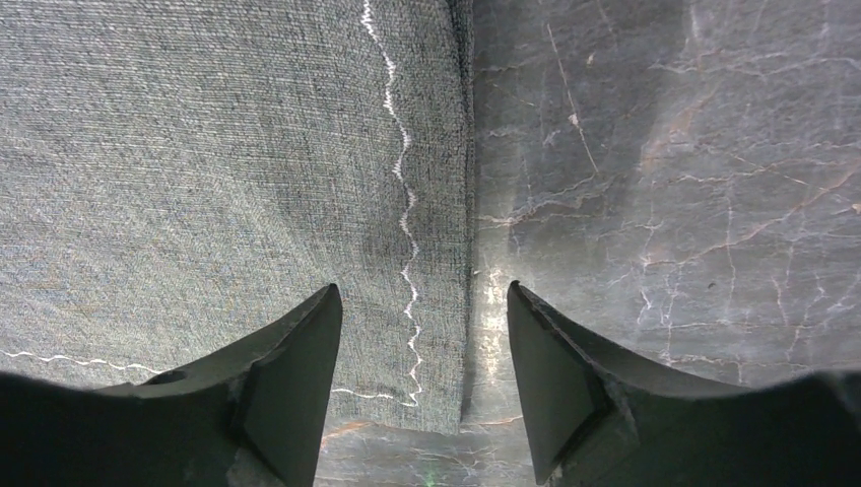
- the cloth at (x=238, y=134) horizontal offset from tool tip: Left 6.0 cm.
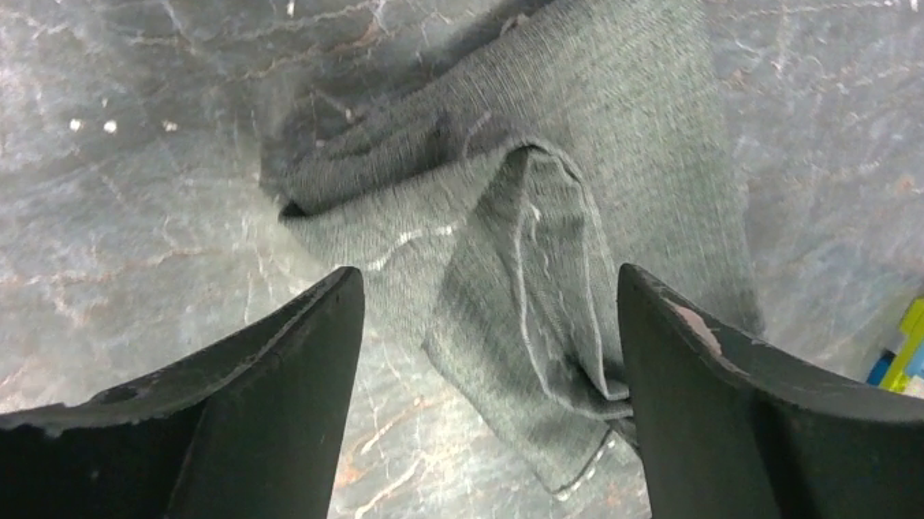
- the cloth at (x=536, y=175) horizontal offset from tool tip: Right 1.6 cm.
